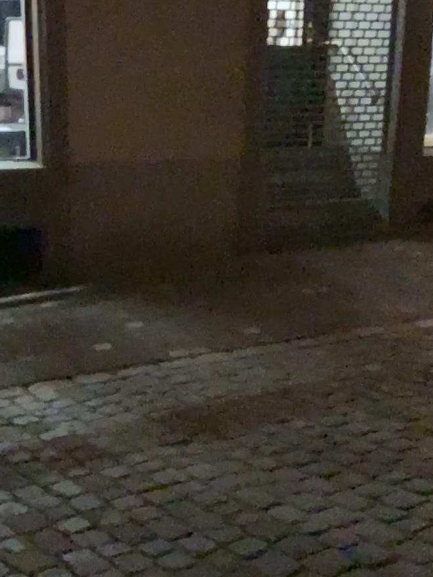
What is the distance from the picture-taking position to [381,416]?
4.57m

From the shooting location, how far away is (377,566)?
3.12 metres

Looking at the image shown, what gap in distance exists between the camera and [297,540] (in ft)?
10.9

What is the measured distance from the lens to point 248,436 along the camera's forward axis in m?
4.37

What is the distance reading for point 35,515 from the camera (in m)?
3.63

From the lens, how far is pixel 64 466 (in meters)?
4.12
